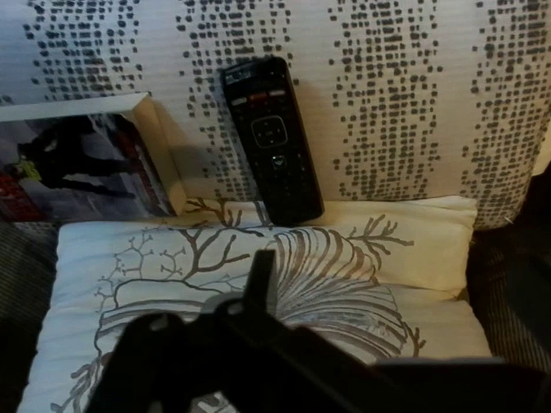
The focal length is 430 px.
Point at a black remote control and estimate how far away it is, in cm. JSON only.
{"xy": [257, 82], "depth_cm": 32.4}
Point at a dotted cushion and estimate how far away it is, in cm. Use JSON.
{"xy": [426, 75], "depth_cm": 36.0}
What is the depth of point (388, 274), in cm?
40.5
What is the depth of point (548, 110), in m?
0.397
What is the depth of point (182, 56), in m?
0.339
